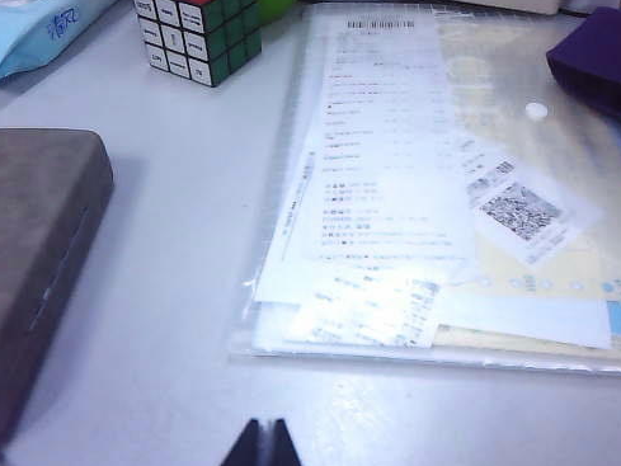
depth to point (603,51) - 288 mm
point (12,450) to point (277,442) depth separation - 131 mm
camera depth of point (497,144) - 313 mm
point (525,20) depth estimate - 413 mm
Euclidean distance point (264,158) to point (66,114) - 137 mm
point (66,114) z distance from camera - 368 mm
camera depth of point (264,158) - 332 mm
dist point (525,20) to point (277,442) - 407 mm
